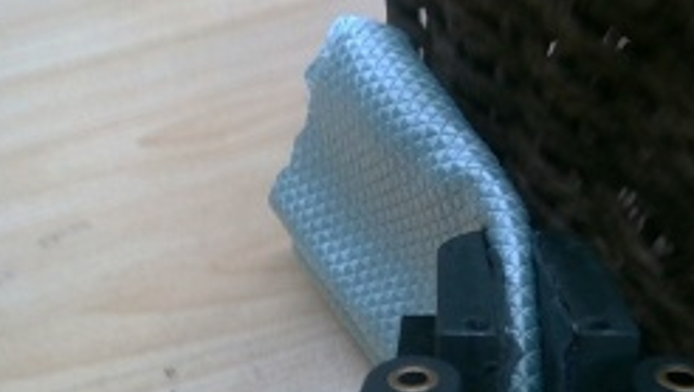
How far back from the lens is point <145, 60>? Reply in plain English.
23.5 cm, roughly.
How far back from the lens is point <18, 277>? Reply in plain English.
18.4 cm, roughly.
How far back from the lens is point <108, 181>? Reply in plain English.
20.3 cm, roughly.
